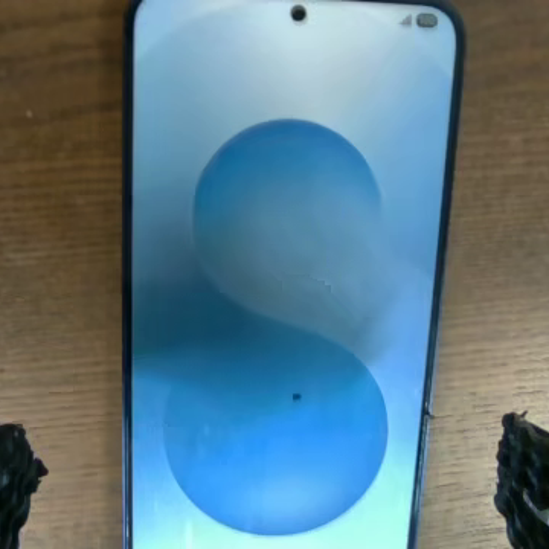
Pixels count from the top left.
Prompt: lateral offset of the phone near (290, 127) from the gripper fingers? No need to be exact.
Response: right: 6 mm

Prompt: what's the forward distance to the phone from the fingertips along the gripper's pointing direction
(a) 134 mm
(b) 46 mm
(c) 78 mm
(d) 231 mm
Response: b

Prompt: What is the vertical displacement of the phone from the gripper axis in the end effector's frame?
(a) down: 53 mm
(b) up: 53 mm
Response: b

